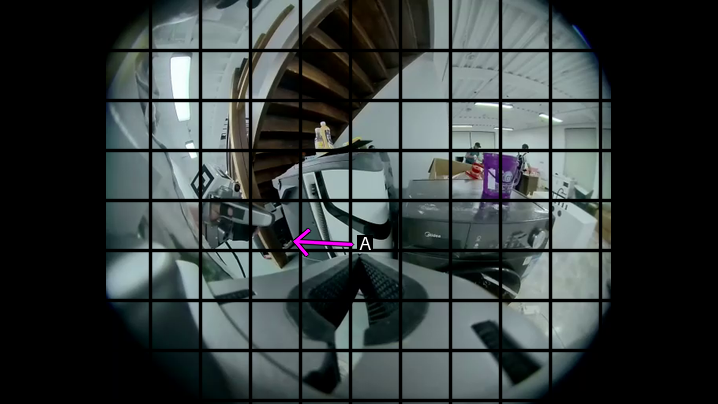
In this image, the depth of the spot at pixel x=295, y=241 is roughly 771 mm.
